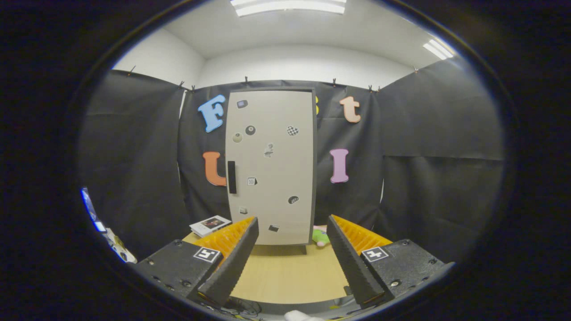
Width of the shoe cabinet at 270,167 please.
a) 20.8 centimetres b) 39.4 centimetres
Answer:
b
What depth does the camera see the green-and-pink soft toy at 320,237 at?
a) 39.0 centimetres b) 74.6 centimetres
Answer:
b
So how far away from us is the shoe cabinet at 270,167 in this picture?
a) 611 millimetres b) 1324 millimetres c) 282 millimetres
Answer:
a
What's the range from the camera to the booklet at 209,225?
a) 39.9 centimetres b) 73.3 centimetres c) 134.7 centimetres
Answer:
b
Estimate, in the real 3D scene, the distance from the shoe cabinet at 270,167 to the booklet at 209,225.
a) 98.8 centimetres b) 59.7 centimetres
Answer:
b
